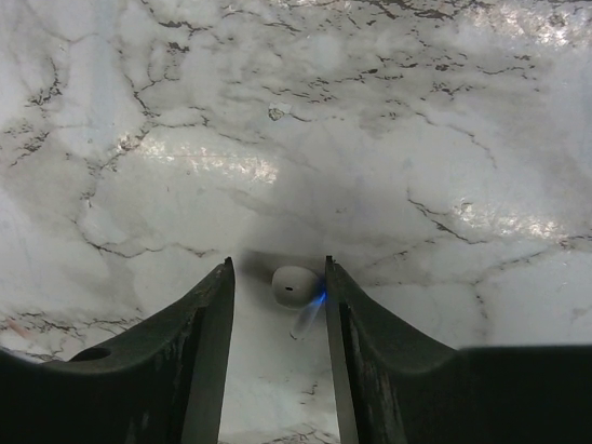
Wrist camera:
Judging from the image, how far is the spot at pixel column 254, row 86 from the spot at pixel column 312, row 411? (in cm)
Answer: Roughly 13 centimetres in a straight line.
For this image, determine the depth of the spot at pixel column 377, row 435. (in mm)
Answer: It's about 62 millimetres away.
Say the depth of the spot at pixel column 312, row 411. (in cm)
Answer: The camera is 18 centimetres from the spot at pixel column 312, row 411.
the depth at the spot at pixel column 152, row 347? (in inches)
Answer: Estimated at 3 inches.
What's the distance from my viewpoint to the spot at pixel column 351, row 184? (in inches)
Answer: Maybe 5 inches.
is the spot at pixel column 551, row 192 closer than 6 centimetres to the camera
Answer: No
